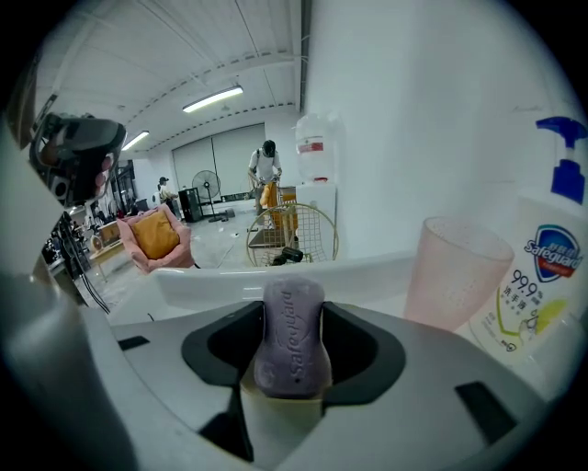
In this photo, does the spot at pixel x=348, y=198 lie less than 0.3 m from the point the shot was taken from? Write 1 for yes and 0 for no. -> 0
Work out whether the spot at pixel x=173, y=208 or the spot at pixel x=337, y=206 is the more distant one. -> The spot at pixel x=173, y=208 is the farther one.
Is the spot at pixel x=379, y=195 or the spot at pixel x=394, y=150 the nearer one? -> Should be the spot at pixel x=394, y=150.
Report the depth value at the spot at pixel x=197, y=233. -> Estimated at 3.101 m.
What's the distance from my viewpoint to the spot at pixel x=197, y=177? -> Maybe 3.526 m.
